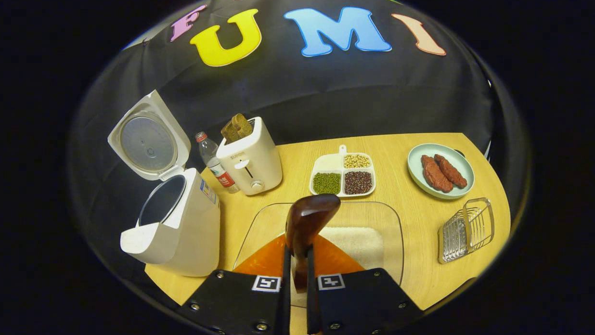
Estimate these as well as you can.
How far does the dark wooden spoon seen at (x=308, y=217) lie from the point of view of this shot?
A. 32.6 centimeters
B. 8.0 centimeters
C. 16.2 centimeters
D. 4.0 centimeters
B. 8.0 centimeters
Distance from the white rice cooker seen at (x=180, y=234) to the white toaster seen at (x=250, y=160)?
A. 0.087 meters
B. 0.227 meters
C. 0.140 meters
B. 0.227 meters
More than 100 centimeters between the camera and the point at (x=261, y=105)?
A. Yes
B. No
B. No
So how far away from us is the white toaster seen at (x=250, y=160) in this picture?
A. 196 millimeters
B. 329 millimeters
B. 329 millimeters
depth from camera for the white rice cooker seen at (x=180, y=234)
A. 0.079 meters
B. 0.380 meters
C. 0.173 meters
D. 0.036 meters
C. 0.173 meters
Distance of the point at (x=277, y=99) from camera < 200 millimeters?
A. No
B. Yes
A. No
